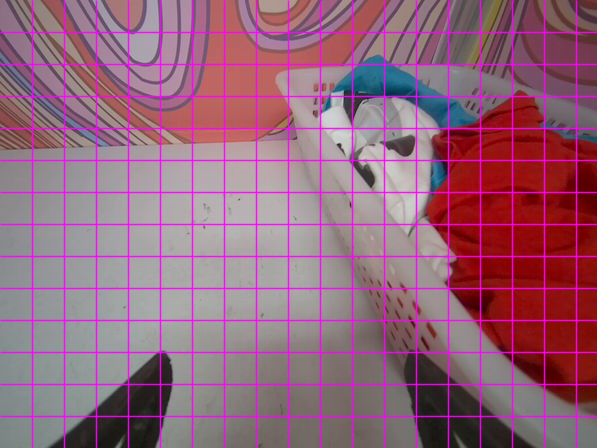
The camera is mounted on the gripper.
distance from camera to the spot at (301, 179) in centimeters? 33.1
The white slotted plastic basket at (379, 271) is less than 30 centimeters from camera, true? yes
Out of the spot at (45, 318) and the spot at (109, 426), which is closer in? spot at (109, 426)
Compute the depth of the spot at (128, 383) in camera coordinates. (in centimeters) 7.4
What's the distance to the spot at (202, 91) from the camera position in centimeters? 38.2
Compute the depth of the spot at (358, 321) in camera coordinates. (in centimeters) 19.2
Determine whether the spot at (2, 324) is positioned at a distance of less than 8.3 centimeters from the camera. no
